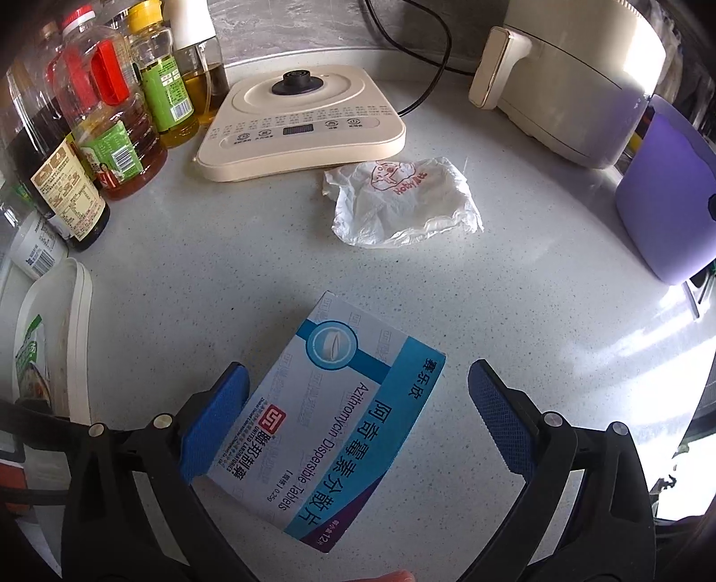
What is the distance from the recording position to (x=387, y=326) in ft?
0.39

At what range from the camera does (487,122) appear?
0.884ft

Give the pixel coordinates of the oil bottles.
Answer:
(113,121)

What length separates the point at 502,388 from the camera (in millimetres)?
85

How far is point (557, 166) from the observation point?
0.787 ft

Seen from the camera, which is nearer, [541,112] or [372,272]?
[372,272]

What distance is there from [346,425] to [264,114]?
250 mm

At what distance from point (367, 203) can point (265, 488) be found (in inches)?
6.59

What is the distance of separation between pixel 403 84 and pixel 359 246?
30.8 centimetres

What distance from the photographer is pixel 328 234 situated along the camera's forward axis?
172 mm

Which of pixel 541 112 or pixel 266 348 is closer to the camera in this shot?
pixel 266 348

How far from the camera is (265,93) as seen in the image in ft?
0.76

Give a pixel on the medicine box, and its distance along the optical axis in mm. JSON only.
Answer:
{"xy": [330, 421], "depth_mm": 99}

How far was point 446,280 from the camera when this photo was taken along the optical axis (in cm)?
15.9

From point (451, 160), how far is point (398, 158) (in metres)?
0.05

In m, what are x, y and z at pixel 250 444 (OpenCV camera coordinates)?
(-0.043, 0.064, 0.092)

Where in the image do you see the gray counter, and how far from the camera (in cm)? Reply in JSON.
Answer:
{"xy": [515, 290], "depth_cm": 15.7}

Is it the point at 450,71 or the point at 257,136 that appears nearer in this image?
the point at 257,136

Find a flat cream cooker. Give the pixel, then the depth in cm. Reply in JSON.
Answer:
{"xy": [305, 121], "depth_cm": 19.6}

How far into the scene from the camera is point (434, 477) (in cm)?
10.6

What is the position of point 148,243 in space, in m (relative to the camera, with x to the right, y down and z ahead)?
(-0.161, -0.034, 0.166)

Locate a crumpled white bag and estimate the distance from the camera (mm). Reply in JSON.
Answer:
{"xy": [403, 201], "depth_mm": 173}

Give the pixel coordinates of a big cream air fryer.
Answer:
(573, 75)
